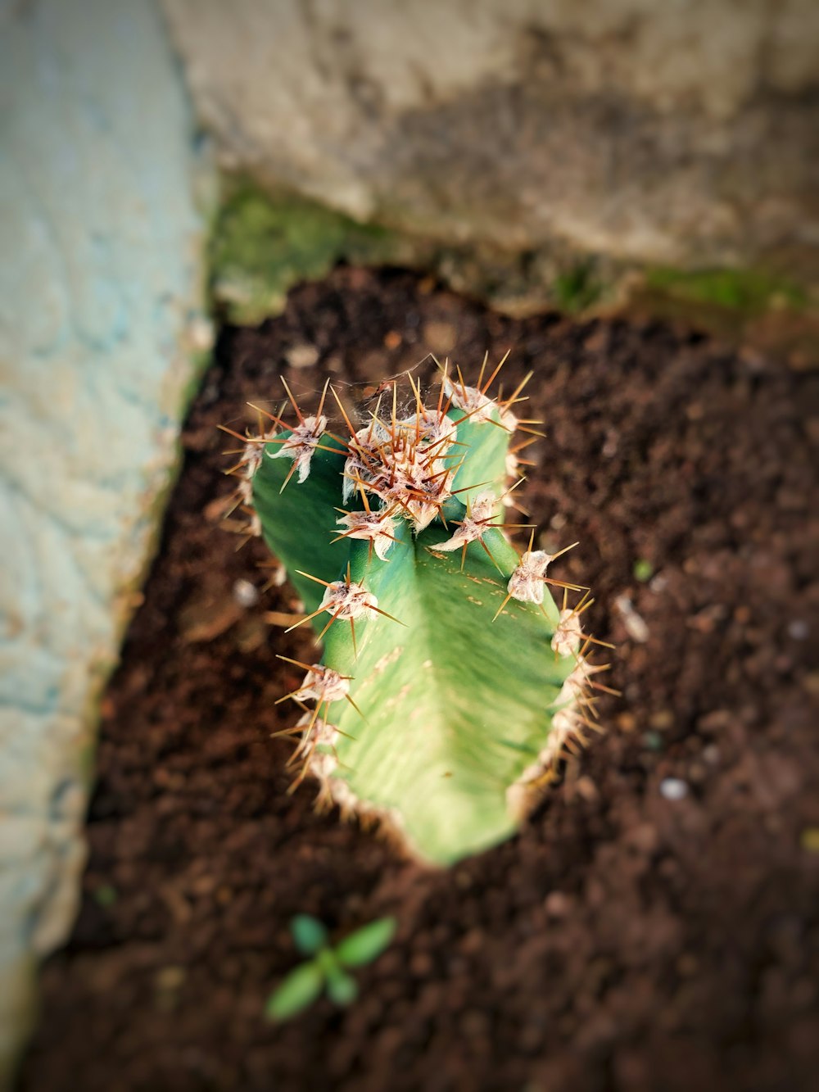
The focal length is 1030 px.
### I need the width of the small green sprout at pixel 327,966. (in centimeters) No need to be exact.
I'd estimate 2 centimeters.

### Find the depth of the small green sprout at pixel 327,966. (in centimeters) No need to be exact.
21 centimeters or so.

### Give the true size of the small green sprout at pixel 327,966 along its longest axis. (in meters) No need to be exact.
Roughly 0.03 meters.

